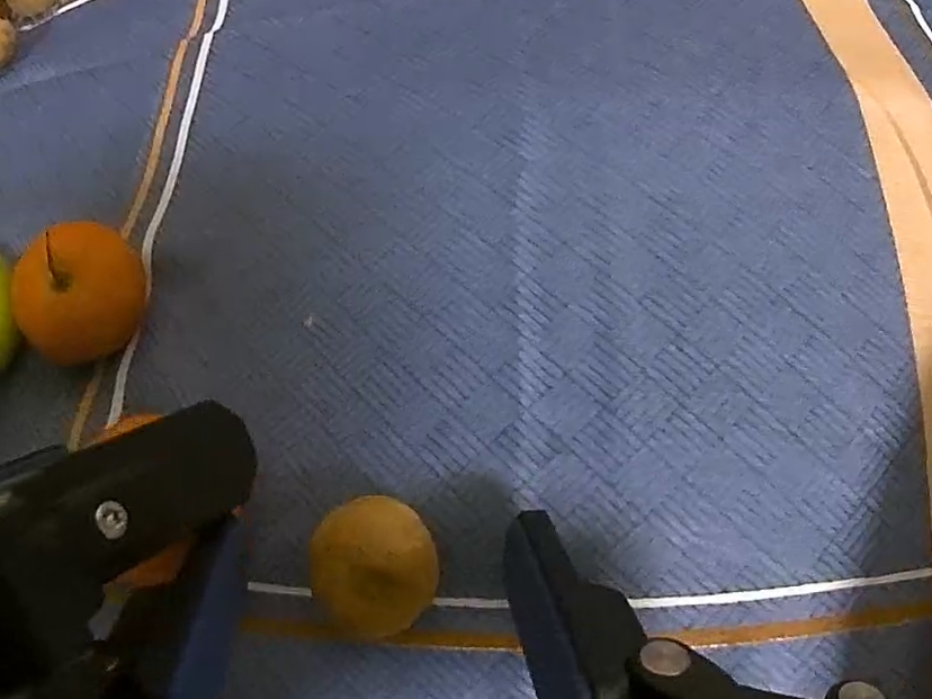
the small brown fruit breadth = 1.0 inches
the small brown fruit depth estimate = 4.7 inches
